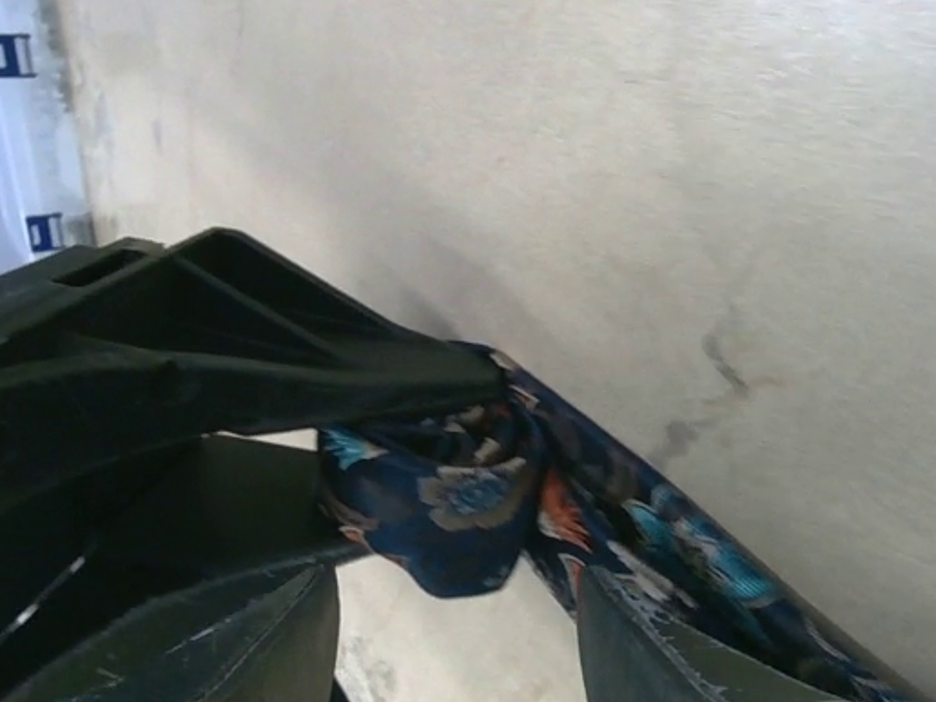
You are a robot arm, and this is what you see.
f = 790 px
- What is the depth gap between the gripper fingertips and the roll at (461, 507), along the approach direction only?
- around 0.024 metres
